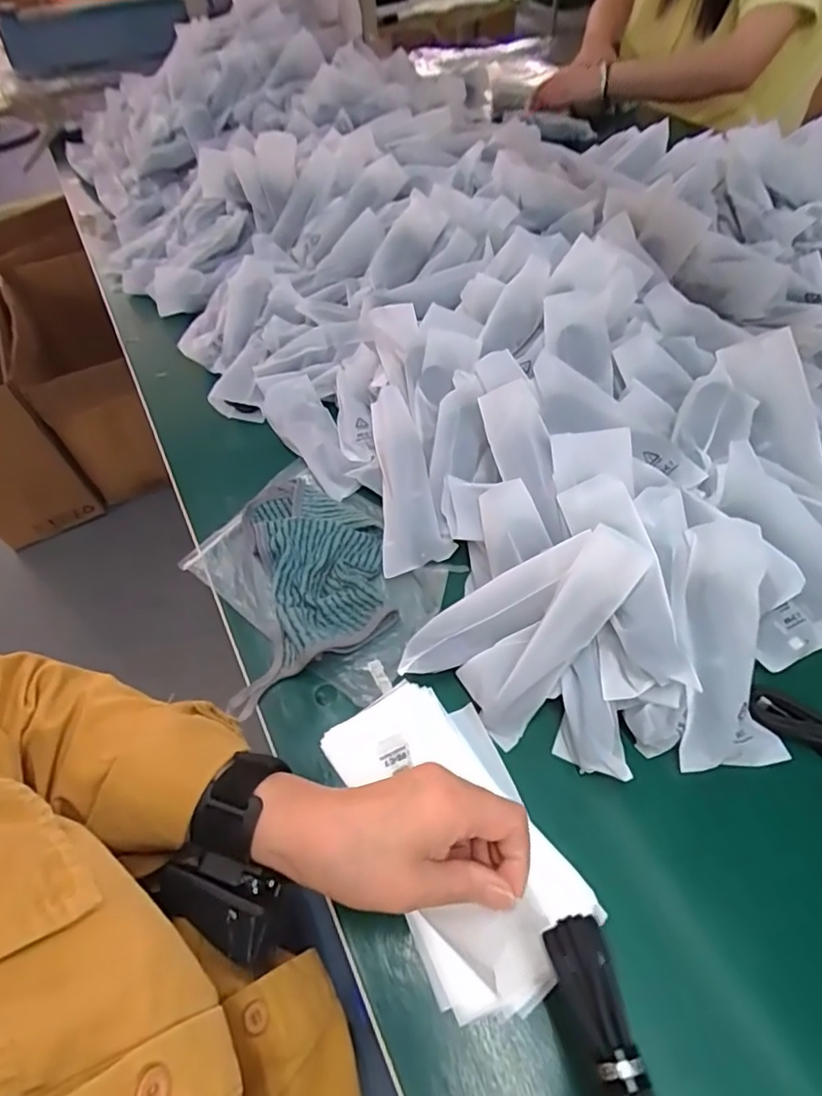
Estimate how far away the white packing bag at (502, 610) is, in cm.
37.2
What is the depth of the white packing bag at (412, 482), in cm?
48.0
